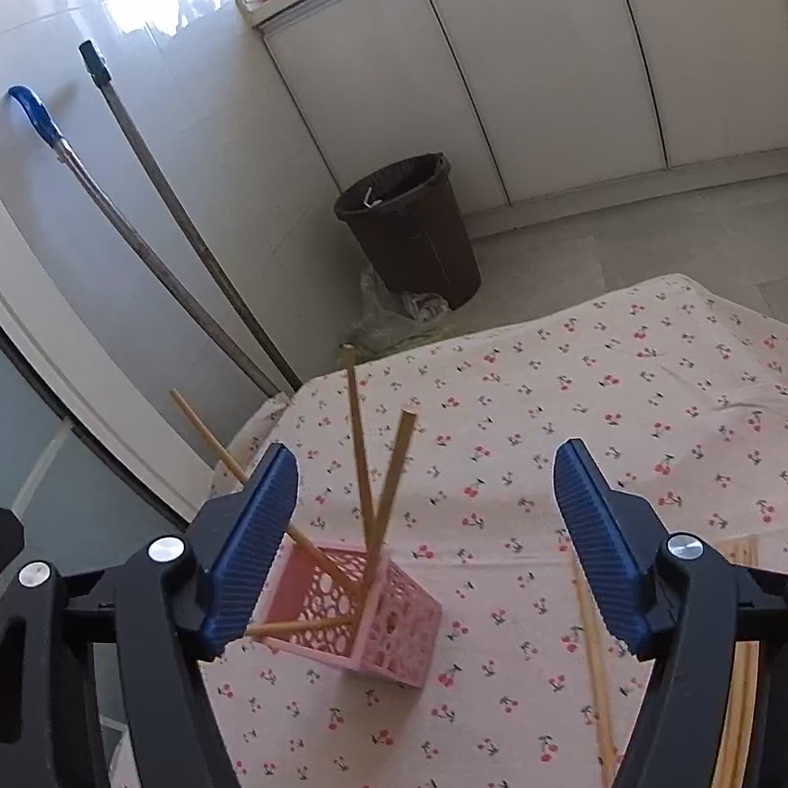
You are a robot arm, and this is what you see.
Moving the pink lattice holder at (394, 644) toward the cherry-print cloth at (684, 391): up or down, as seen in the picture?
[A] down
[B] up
B
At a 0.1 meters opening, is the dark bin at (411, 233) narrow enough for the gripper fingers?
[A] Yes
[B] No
B
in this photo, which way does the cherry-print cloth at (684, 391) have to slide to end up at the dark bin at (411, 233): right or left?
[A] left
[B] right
A
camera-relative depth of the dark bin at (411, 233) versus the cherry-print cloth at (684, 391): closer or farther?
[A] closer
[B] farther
B
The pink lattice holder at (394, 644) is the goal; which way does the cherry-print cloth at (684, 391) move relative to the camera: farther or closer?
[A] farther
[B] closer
B
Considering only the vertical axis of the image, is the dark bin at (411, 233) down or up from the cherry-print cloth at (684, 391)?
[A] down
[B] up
B
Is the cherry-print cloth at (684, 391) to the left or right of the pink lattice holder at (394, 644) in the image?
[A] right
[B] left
A
